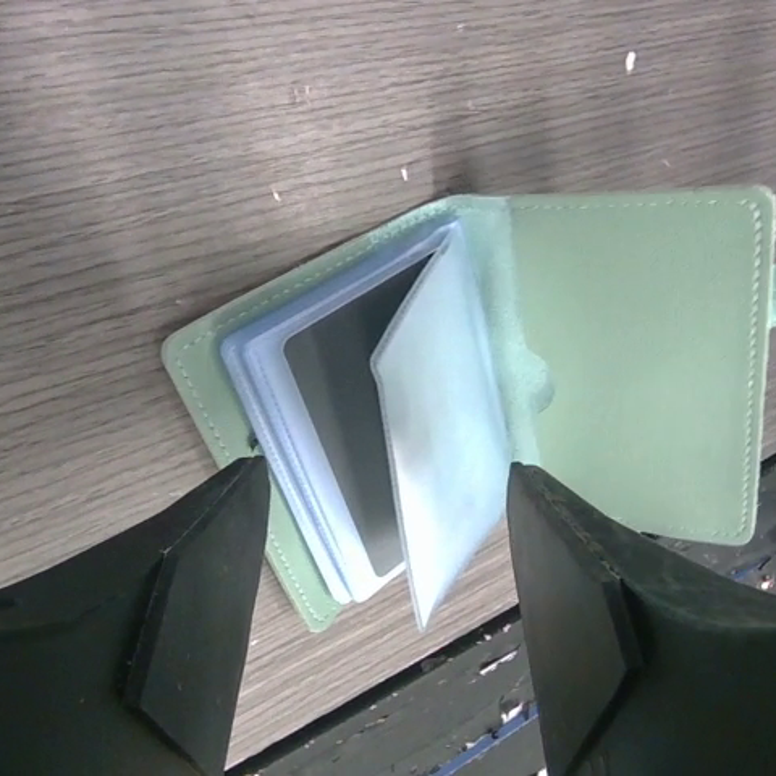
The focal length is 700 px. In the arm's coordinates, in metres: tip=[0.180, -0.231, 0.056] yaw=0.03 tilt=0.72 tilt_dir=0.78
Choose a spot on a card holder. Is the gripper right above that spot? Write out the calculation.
Card holder: at (618, 275)
Where the gripper would land: (319, 424)
Error right in the image ≈ 0.062 m
Error up in the image ≈ 0.035 m
Image right, in the arm's axes = (cos(yaw), sin(yaw)) = (cos(0.03), sin(0.03)) = (1.000, 0.030)
Image up, in the arm's axes = (-sin(yaw), cos(yaw)) = (-0.030, 1.000)
Move = error right × image right + error up × image up = 0.062 × (1.000, 0.030) + 0.035 × (-0.030, 1.000) = (0.061, 0.037) m
Goal = tip + move = (0.180, -0.231) + (0.061, 0.037) = (0.241, -0.194) m
Distance to move = √(0.061² + 0.037²) = 0.071 m
Lined up (within 0.02 m)? 0.071 ≥ 0.02, so no
